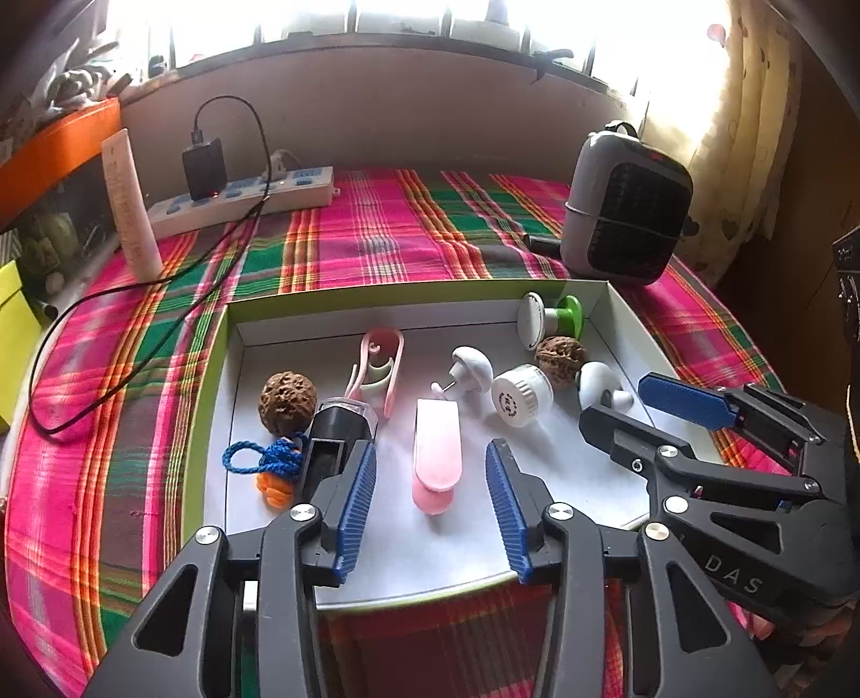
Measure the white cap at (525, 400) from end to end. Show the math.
Actual size ≈ 2.6 cm
Edge pixels: (510, 370), (535, 421)
Apparent size = √((535 - 510)² + (421 - 370)²) = 57 px
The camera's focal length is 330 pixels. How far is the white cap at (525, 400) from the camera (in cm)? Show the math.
Distance = focal length · actual size / apparent size = 330 · 2.6 / 57 = 15.1 cm
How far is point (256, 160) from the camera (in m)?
0.365
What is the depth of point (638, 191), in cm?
19.2
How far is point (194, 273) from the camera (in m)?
0.225
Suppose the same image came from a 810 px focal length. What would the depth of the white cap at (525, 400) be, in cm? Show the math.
Distance = focal length · actual size / apparent size = 810 · 2.6 / 57 = 36.9 cm
